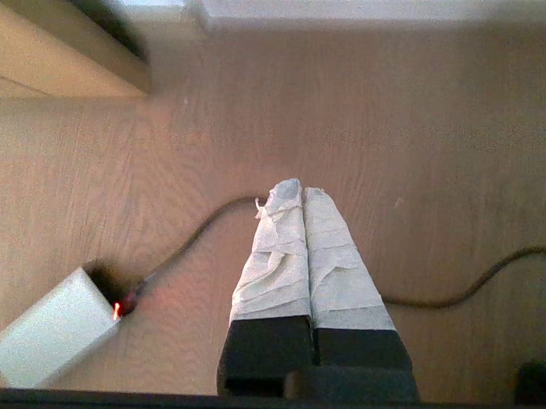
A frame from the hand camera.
1. In three-dimensional space, how far apart are the spot at (248, 125) and the spot at (54, 51)? Answer in inches. Use a full sentence.
As the crow flies, the spot at (248, 125) to the spot at (54, 51) is 11.2 inches.
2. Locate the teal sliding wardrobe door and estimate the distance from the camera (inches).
I don't see any teal sliding wardrobe door in this image.
3. What's the spatial distance between the spot at (532, 32) and the spot at (81, 189)? Answer in inches. Use a full sentence.
The real-world distance between the spot at (532, 32) and the spot at (81, 189) is approximately 29.0 inches.
4. Range to the small white power box? Answer in inches. Use a full sentence.
The small white power box appears at a camera distance of 21.9 inches.
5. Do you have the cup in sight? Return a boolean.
false
